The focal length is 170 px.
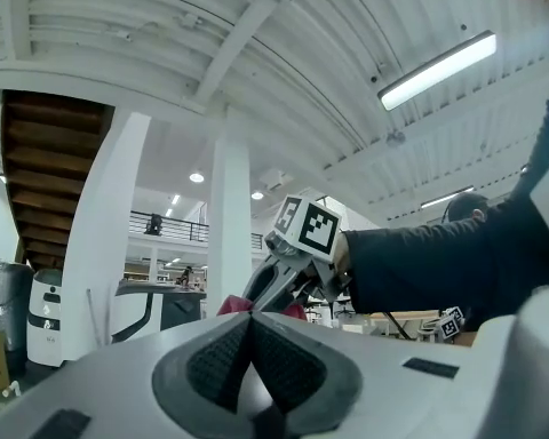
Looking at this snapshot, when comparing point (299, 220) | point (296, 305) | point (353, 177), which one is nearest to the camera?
point (299, 220)

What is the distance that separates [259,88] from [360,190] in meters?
2.652

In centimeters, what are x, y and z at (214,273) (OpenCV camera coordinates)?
(-37.7, 34.8, 102.1)

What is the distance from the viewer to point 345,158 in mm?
2333

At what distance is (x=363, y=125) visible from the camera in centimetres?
179.1

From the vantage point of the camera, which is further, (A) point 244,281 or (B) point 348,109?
(B) point 348,109

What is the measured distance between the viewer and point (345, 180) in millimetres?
2833

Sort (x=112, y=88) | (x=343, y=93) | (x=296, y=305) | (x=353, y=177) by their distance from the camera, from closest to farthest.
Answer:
(x=296, y=305) → (x=112, y=88) → (x=343, y=93) → (x=353, y=177)

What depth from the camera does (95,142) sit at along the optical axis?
107.9 cm

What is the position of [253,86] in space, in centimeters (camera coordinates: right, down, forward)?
(-15.1, -118.5, 132.2)

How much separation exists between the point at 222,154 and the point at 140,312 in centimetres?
134.7

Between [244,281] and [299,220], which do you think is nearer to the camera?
[299,220]

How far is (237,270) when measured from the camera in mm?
1011

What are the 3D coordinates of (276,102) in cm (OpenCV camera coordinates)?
(4.5, -112.7, 150.4)

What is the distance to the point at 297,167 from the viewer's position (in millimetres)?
2100

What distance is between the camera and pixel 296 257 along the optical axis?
9.02 inches

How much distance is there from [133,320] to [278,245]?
1.326 metres

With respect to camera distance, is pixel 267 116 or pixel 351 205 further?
pixel 351 205

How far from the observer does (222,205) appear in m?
1.101

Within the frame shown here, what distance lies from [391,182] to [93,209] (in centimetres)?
403.7

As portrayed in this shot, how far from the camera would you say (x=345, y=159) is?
2.332 meters

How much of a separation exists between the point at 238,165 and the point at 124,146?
3.499ft

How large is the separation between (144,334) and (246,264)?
905 millimetres
